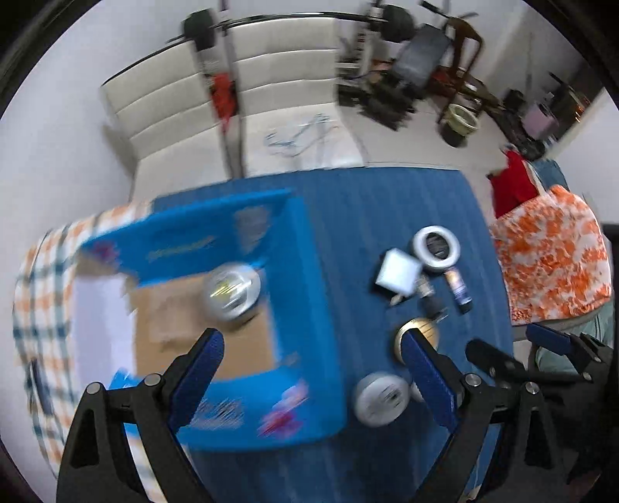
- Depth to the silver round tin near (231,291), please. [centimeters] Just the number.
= 27.1
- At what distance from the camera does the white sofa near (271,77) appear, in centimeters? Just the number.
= 70.2
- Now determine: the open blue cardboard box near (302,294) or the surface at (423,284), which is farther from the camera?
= surface at (423,284)
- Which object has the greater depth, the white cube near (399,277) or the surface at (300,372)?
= white cube near (399,277)
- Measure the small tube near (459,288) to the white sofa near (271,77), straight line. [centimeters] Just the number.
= 93.1
